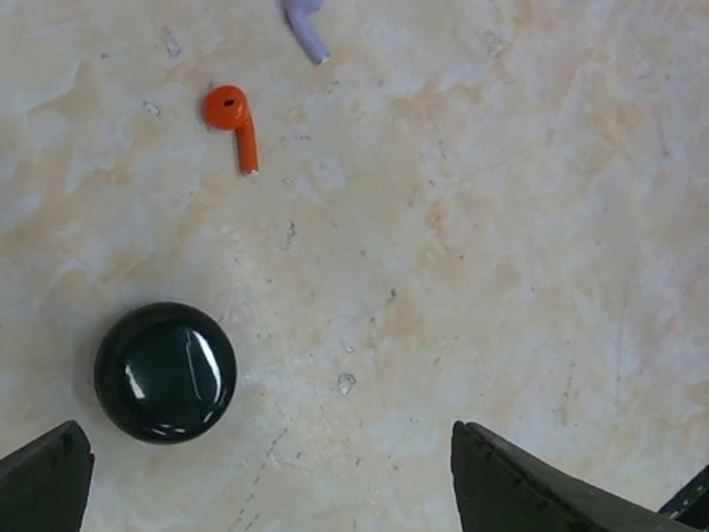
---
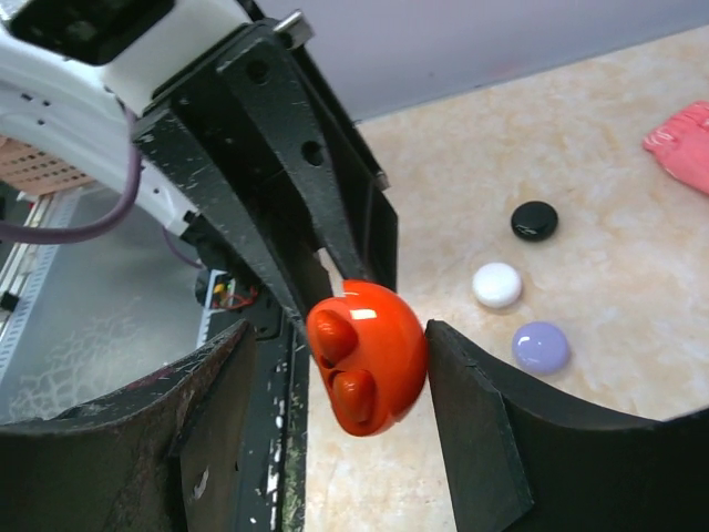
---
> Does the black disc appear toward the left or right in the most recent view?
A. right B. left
A
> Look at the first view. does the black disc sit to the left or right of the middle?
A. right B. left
B
